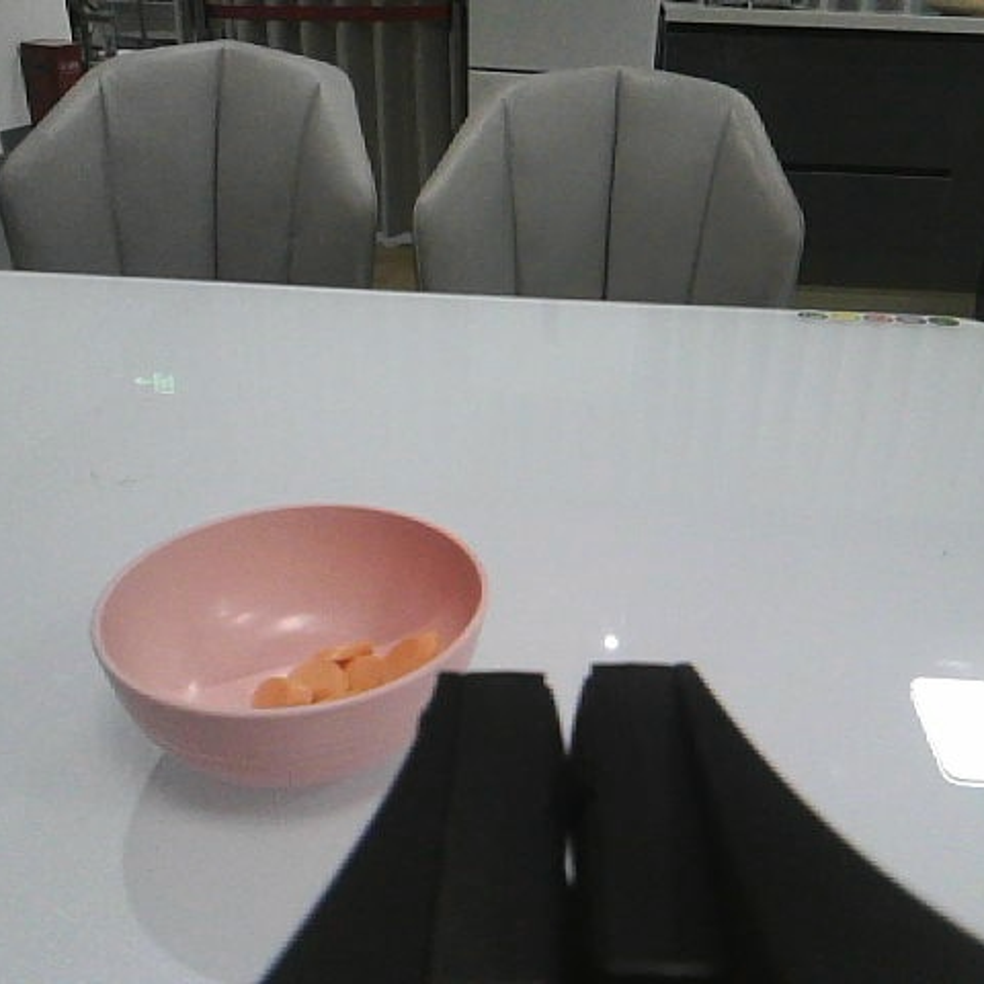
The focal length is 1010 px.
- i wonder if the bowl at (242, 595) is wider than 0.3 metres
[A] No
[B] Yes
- [A]
